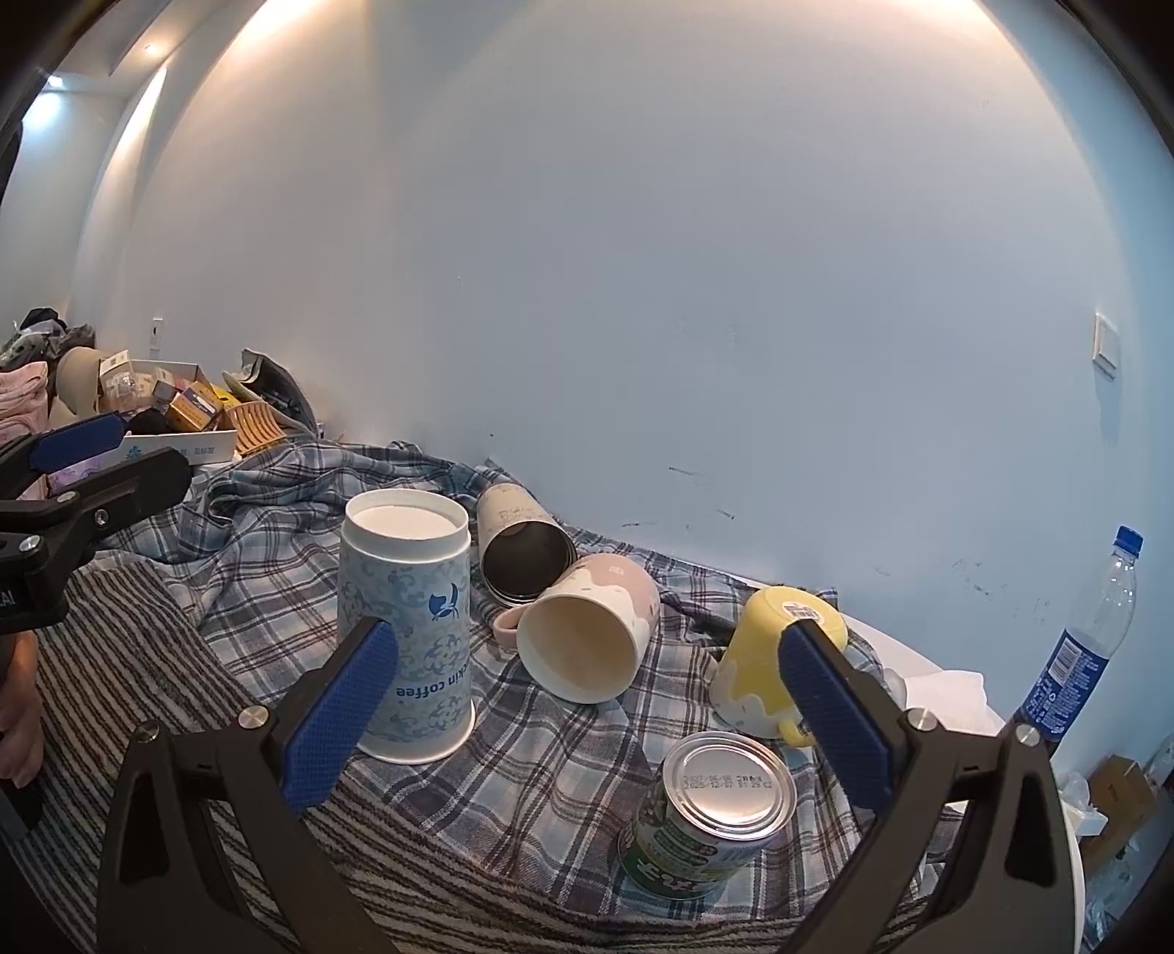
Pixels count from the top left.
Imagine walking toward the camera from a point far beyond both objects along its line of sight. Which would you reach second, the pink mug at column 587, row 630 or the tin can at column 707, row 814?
The tin can.

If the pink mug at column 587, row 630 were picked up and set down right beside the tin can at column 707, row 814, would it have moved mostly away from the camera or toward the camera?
Toward the camera.

